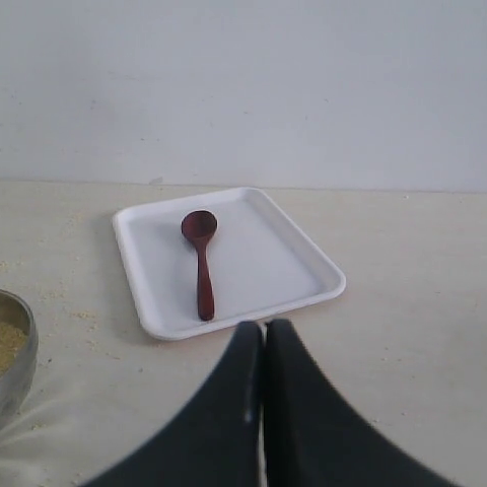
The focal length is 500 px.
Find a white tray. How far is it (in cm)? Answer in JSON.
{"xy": [274, 260], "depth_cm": 53.4}
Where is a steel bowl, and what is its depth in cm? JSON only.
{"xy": [2, 397], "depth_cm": 30.5}
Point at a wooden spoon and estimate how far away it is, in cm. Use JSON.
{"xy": [201, 265], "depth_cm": 51.2}
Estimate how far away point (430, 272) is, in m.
0.513
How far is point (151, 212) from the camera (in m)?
0.625
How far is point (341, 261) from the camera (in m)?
0.533
